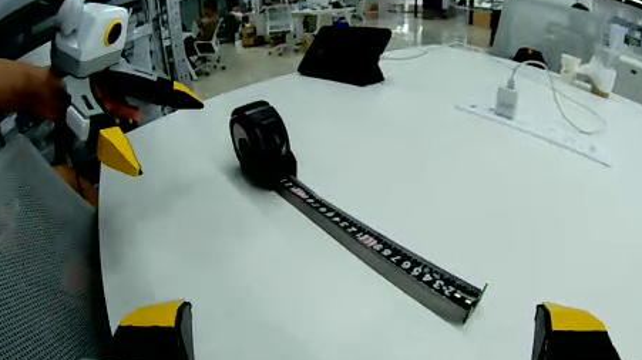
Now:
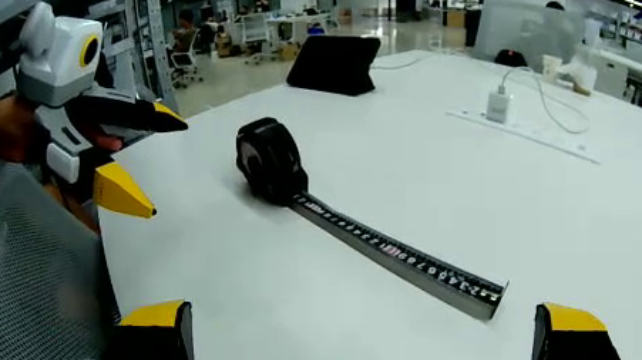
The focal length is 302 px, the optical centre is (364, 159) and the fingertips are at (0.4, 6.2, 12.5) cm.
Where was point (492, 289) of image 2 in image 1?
[468, 291]
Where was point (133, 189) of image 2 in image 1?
[125, 151]
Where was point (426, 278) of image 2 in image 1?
[399, 272]
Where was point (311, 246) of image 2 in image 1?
[292, 232]
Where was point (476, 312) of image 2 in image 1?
[448, 314]
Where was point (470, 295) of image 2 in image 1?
[443, 295]
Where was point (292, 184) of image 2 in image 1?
[281, 168]
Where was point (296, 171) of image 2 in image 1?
[285, 154]
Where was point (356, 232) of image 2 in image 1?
[336, 219]
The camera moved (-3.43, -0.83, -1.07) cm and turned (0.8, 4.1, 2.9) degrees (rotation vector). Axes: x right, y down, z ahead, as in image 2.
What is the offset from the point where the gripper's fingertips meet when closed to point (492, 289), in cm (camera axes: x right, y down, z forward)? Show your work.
In image 1: (468, 291)
Lens distortion: too large to triangulate
Depth ≈ 20.3 cm
Right of the camera ≈ 9.9 cm
Down from the camera ≈ 10.1 cm
From the fingertips = (right, down, depth) - fingertips = (9.9, 10.1, 20.3) - (0.4, 6.2, 12.5) = (9.5, 3.9, 7.8) cm
Would closing now pinch that exact spot? no
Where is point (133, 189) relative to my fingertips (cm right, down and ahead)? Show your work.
In image 1: (125, 151)
Lens distortion: too large to triangulate
Depth ≈ 14.9 cm
Right of the camera ≈ -14.6 cm
Down from the camera ≈ 1.9 cm
From the fingertips = (right, down, depth) - fingertips = (-14.6, 1.9, 14.9) - (0.4, 6.2, 12.5) = (-15.0, -4.3, 2.4) cm
Would closing now pinch that exact spot? no
